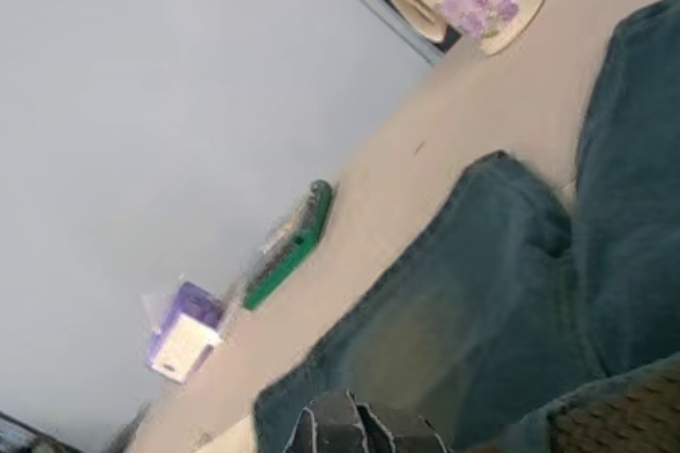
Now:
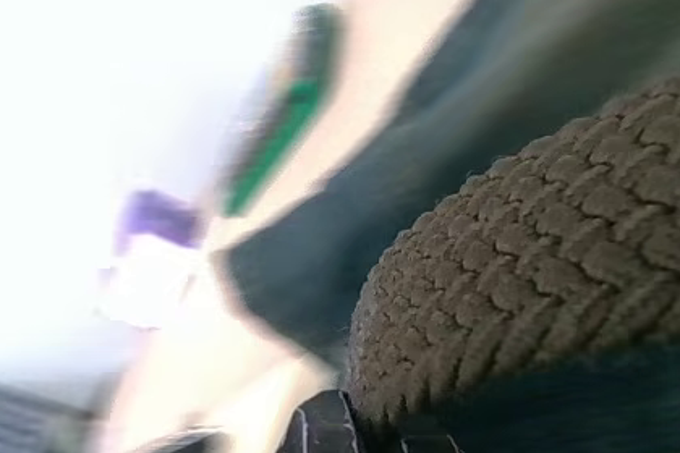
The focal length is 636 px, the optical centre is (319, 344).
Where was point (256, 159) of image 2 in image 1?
[269, 274]
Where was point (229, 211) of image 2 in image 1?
[246, 306]
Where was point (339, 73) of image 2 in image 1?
[328, 227]
